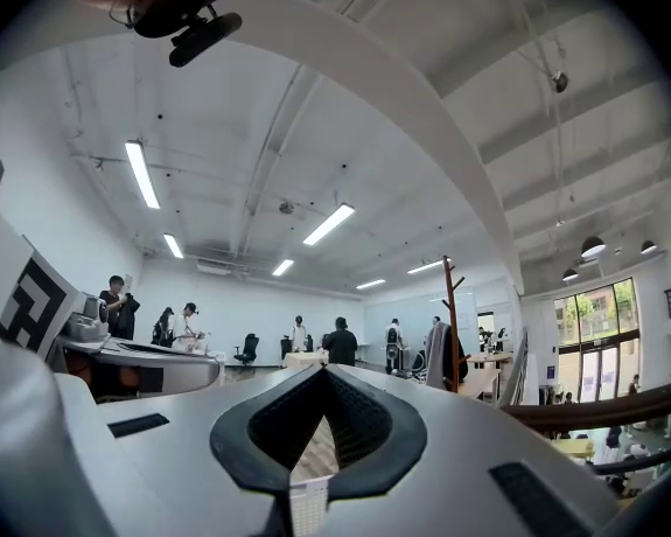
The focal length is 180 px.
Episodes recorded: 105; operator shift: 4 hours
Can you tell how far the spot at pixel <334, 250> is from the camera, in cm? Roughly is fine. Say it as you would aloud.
Five hundred twenty-six centimetres.
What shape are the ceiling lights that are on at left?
Long, thin rectangles
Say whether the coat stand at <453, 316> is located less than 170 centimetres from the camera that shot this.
Yes.
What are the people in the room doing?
Several people are standing around a large white room, some by tables, but their exact task isn't clear.
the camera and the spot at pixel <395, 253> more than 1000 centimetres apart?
No.
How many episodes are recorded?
105 episodes
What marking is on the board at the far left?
It has a blocky black and white pattern, like a fiducial marker.
